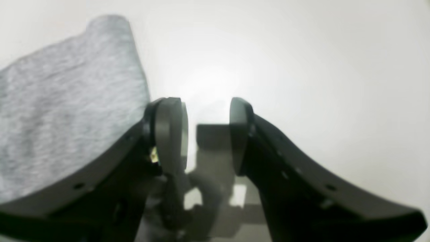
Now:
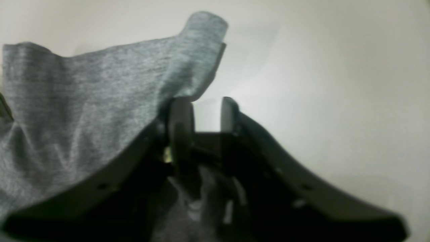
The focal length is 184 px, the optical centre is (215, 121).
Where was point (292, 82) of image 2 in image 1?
[163, 84]
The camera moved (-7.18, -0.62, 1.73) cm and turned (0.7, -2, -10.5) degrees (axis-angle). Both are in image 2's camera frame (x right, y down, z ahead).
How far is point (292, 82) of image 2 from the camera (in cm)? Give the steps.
In image 1: (163, 84)
Lens distortion: small
Without the rotation = (163, 84) rotated by (-0.7, 2, 10.5) degrees = (177, 78)
Parallax in x = 177 - 292 = -115 px
Pixels from centre = 177 - 215 = -38 px
Depth = (focal length * move right - pixels from centre * move ahead) / parallax = (184 * (-7.18) - (-38) * 1.73) / (-115) = (-1321.12 - (-65.74)) / (-115) = -1255.38 / (-115) = 10.9 cm
